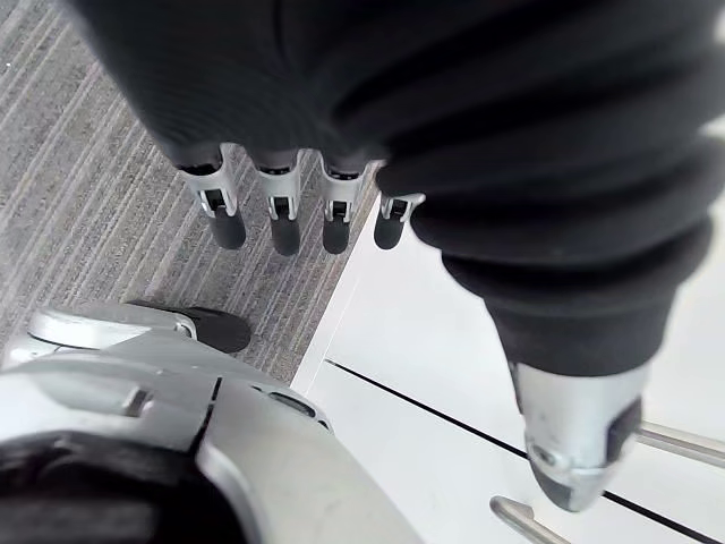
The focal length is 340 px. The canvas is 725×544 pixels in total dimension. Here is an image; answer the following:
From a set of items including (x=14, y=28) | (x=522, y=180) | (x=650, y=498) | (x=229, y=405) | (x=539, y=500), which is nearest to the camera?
(x=522, y=180)

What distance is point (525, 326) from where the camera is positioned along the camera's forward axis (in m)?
0.074

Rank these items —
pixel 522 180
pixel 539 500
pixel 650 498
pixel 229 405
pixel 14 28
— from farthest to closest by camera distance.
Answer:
pixel 14 28 > pixel 539 500 > pixel 650 498 > pixel 229 405 > pixel 522 180

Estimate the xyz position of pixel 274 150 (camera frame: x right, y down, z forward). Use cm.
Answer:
(-2.4, -3.2, 8.4)

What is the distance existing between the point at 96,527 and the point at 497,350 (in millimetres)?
257

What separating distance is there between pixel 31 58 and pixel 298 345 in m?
0.556

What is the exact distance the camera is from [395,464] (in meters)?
0.322

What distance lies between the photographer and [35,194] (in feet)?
1.504

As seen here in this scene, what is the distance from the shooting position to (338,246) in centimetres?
19.5

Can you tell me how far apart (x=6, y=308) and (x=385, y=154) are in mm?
626

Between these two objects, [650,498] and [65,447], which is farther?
[650,498]

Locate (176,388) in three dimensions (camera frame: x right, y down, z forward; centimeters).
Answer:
(-6.0, 3.3, 10.5)

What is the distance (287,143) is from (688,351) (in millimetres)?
198

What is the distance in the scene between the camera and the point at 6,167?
1.455 ft

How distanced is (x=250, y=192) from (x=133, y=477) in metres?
0.568

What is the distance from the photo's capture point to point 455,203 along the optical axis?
0.070 metres

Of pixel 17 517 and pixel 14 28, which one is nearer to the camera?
pixel 17 517

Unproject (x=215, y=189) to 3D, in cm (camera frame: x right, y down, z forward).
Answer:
(-5.8, -3.4, 12.8)

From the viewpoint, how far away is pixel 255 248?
59.0 centimetres

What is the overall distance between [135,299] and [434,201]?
1.882 ft

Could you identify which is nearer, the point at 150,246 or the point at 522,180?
the point at 522,180

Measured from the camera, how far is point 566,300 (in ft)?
0.210

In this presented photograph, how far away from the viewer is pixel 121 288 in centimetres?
50.5
